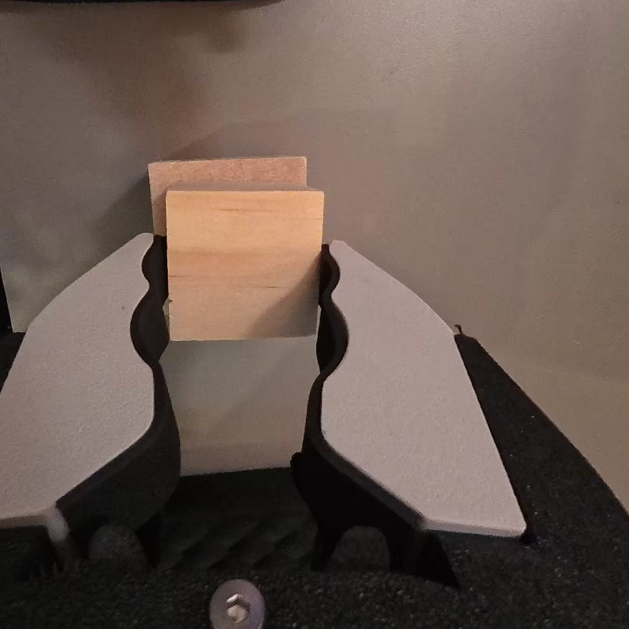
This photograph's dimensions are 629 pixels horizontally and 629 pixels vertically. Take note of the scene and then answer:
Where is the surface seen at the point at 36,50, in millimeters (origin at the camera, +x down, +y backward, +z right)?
(-101, -162, -107)

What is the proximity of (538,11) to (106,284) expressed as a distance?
8.17 inches

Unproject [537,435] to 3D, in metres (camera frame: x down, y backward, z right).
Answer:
(0.018, -0.081, 0.033)

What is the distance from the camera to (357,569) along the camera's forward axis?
0.060m

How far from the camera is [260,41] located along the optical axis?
0.594ft

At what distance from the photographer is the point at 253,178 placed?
0.148 m

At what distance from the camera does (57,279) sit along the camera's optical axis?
19.1 cm

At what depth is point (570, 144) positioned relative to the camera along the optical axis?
8.88 inches

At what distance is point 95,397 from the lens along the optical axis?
7.5 centimetres

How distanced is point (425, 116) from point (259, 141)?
0.072m

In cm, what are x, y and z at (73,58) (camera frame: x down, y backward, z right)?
(-9.9, -16.6, -9.4)

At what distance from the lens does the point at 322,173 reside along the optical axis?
0.204 m

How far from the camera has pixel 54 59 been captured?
165 millimetres

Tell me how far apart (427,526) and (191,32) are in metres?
0.185

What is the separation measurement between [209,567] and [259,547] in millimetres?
25

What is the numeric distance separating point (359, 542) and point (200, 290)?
7.4 cm

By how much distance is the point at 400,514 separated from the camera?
0.068 m
